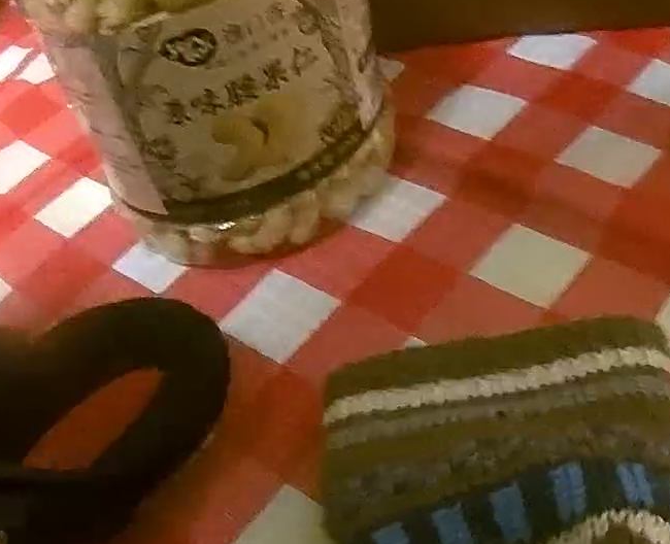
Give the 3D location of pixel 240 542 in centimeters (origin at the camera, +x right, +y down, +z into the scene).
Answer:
(-2.4, 6.4, 17.8)

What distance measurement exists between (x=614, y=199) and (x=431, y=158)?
6.4 cm

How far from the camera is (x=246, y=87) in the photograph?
0.202 meters

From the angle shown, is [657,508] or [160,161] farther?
[160,161]

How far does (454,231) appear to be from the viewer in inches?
9.34

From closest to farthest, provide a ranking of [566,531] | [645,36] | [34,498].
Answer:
[566,531]
[34,498]
[645,36]

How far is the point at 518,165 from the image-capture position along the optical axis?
25.0cm

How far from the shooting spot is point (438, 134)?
0.269 m

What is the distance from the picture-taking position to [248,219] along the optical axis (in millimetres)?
234

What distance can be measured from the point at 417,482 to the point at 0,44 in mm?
393

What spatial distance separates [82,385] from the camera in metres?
0.204

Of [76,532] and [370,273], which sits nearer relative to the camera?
[76,532]

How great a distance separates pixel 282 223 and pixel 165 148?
0.148ft

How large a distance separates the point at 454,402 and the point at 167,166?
11.4cm

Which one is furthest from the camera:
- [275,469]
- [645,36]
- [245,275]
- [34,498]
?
[645,36]

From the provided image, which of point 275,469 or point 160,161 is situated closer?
point 275,469

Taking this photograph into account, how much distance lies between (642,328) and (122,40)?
0.480ft

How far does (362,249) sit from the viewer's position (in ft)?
0.788

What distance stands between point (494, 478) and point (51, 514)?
0.313 feet

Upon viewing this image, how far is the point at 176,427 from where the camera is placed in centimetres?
18.0

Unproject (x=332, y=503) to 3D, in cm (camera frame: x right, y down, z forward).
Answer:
(-0.1, 4.5, 14.6)

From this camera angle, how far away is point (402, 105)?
283mm

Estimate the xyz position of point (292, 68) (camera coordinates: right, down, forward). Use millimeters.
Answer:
(-13, -55, 206)
